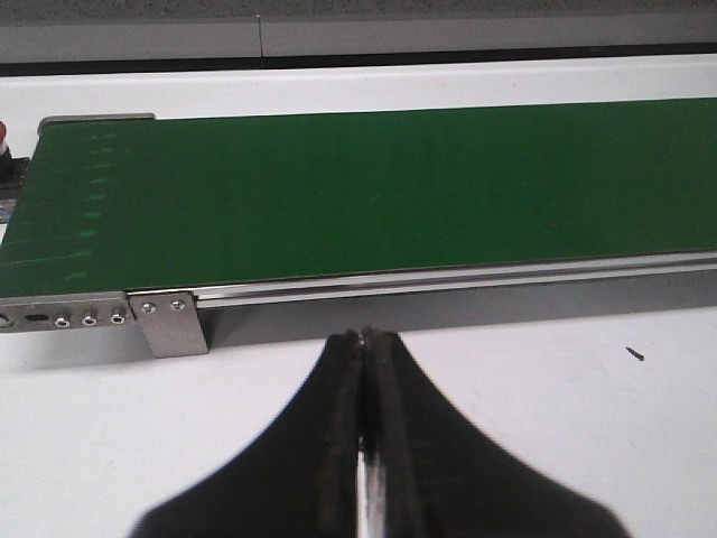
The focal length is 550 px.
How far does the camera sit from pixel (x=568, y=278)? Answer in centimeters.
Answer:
34.7 cm.
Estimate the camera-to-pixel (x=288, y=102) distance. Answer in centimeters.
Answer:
53.0 cm.
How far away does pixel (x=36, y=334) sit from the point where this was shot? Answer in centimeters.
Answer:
36.1 cm.
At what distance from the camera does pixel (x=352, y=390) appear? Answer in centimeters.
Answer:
9.2 cm.
